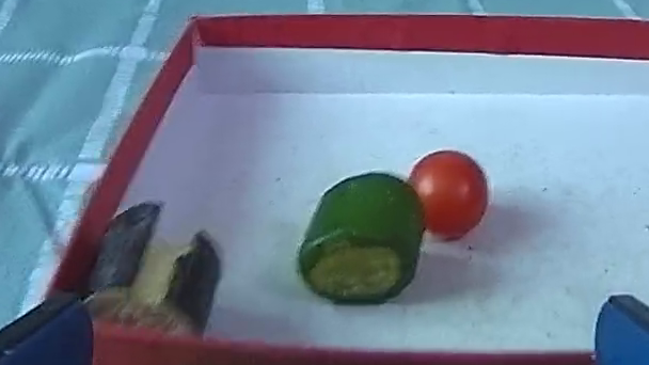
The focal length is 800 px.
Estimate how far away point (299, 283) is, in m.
0.230
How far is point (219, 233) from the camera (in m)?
0.251
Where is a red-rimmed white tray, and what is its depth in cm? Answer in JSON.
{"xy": [619, 139], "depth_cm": 30.3}
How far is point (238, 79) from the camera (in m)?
0.334
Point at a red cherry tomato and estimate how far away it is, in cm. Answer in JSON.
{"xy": [447, 181], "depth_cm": 24.2}
